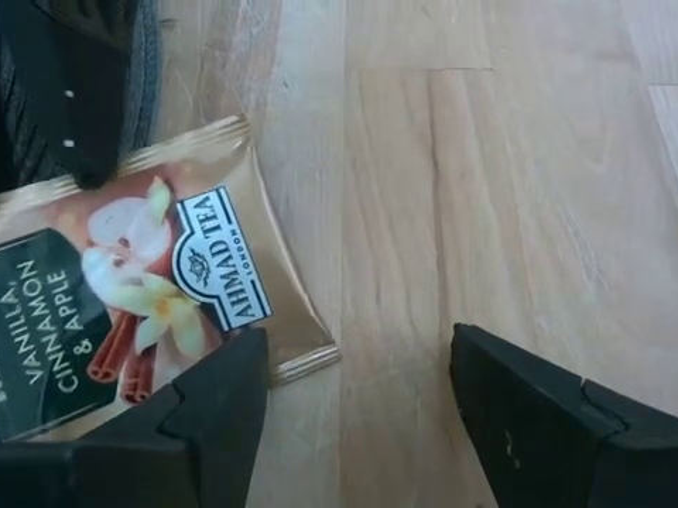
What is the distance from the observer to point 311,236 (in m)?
0.126

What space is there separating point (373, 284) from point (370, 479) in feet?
0.159

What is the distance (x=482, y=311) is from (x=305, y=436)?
0.181ft

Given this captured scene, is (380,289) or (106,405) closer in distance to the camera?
(106,405)

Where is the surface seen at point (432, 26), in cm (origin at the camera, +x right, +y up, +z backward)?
(3.0, 7.3, -14.8)

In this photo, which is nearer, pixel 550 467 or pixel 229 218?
pixel 550 467

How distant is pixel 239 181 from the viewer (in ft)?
0.383

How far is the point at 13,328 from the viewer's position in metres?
0.096

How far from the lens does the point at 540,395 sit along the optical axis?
2.86 inches

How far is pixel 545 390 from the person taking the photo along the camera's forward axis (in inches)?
2.90

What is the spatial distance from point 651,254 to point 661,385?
0.114 feet

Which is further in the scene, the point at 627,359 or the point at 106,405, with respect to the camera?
the point at 627,359

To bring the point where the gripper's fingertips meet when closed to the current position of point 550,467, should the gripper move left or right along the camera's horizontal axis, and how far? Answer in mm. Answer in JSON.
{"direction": "right", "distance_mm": 28}

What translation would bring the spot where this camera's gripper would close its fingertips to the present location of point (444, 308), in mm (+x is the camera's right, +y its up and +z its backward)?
(23, 6, -11)

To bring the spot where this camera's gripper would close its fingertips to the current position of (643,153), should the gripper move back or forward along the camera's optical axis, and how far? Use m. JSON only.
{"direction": "forward", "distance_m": 0.027}

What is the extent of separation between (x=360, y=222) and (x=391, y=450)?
0.197 feet

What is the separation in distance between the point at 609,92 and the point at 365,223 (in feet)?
0.284

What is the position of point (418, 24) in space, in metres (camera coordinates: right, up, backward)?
(0.025, 0.073, -0.148)

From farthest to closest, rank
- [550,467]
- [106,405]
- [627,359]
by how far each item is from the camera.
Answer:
[627,359], [106,405], [550,467]

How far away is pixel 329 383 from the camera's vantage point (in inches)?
4.49

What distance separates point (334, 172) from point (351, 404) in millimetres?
64

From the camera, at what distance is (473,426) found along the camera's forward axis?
0.313 ft

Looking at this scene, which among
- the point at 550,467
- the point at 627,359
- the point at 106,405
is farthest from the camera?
the point at 627,359

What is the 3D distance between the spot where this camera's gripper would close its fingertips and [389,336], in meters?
0.012

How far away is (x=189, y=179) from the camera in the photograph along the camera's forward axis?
114 mm

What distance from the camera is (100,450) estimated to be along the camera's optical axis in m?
0.038

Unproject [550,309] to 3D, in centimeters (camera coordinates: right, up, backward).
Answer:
(5.5, -1.5, -12.1)
